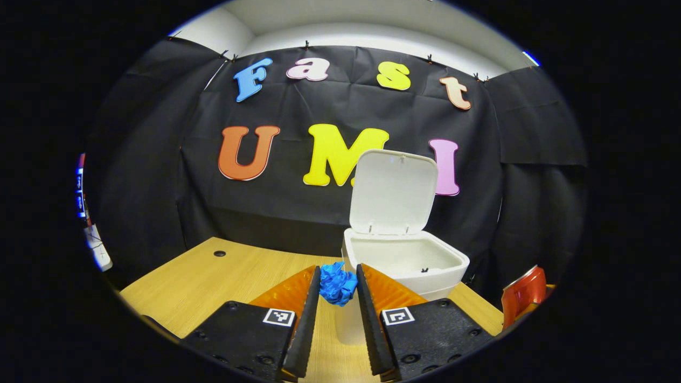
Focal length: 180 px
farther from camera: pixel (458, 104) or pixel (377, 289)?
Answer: pixel (458, 104)
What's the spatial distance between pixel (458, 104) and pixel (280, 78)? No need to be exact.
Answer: 0.75 m
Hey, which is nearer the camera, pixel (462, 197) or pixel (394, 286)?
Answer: pixel (394, 286)
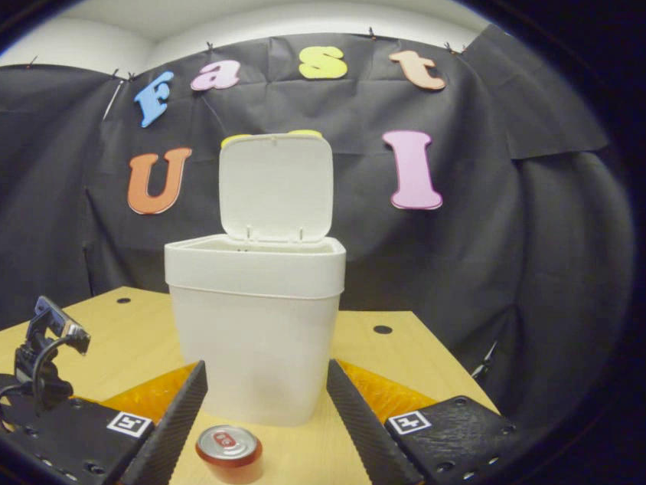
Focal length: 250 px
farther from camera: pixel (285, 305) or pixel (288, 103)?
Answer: pixel (288, 103)
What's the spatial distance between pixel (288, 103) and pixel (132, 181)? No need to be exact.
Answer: 0.74 m
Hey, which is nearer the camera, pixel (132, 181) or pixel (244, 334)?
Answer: pixel (244, 334)
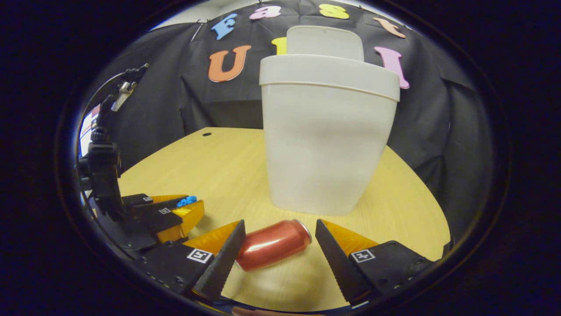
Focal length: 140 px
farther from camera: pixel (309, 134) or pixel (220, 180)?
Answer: pixel (220, 180)
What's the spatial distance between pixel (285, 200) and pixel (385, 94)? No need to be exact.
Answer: 0.25 m
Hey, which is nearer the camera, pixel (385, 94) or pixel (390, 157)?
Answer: pixel (385, 94)
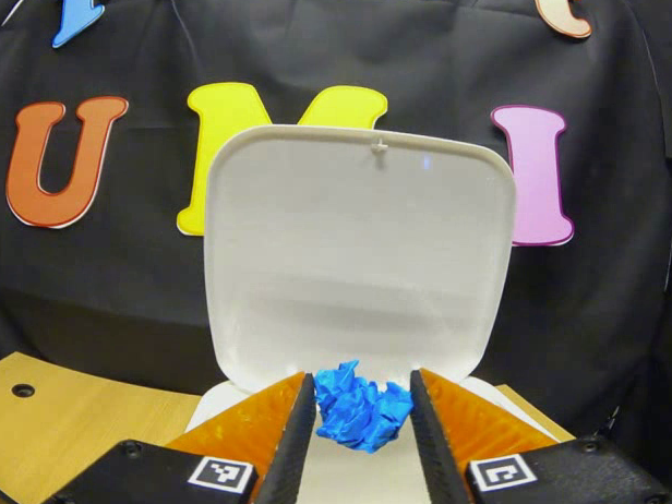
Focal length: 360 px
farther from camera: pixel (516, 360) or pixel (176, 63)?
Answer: pixel (516, 360)
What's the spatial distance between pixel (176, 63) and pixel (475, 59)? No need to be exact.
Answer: 0.39 m
